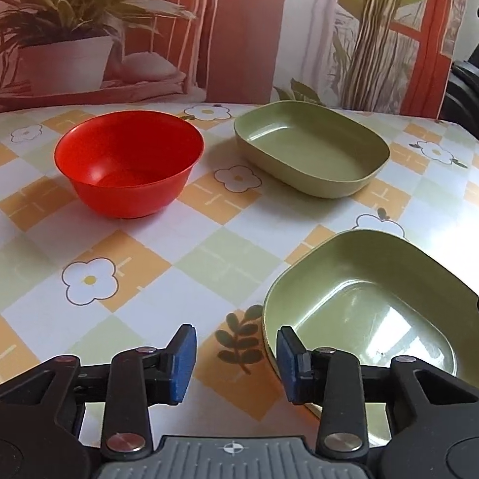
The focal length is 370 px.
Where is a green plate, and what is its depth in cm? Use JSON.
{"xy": [308, 145], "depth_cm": 39.1}
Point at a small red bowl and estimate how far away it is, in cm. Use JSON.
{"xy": [127, 163], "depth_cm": 32.0}
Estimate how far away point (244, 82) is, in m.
0.573
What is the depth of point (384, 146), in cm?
35.8
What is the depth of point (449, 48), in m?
0.580
